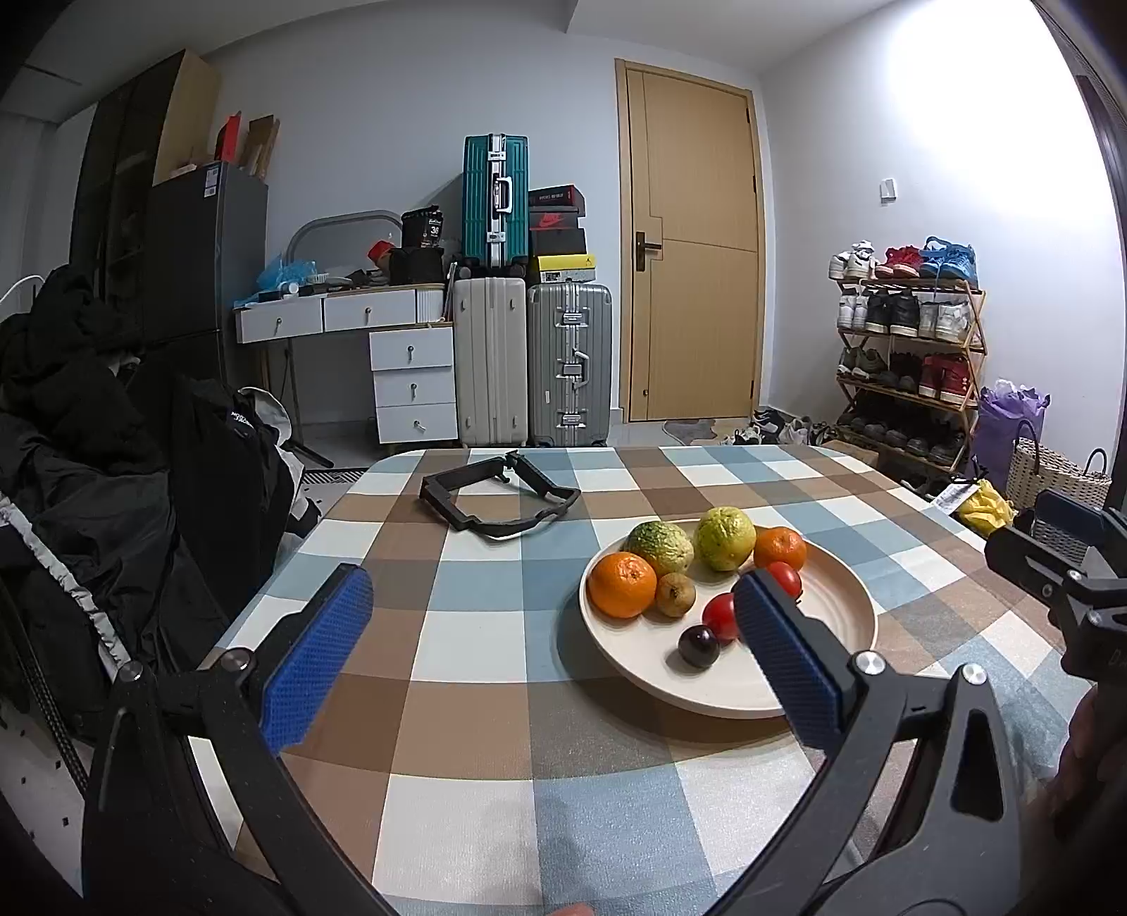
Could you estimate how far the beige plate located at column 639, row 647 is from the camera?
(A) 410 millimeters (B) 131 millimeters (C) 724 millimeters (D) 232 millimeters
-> D
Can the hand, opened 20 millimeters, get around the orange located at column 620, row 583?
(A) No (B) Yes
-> A
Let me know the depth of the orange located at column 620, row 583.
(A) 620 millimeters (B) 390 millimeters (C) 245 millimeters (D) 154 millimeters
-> C
